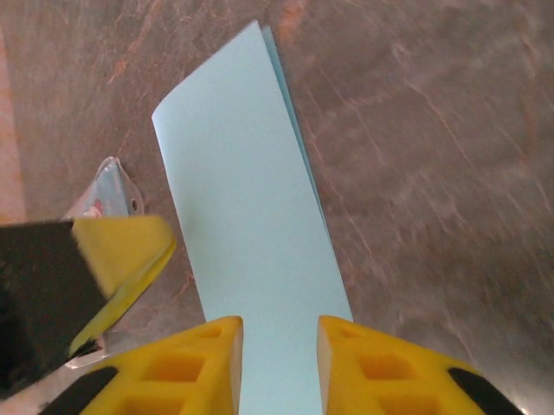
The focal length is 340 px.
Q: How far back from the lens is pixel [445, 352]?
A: 108 mm
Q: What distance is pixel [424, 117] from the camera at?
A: 106 mm
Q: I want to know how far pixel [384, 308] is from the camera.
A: 121 mm
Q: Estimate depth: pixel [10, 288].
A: 124 mm
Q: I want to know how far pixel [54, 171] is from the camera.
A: 386 mm
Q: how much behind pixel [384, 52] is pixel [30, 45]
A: 291 mm
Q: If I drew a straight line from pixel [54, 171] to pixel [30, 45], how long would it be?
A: 160 mm
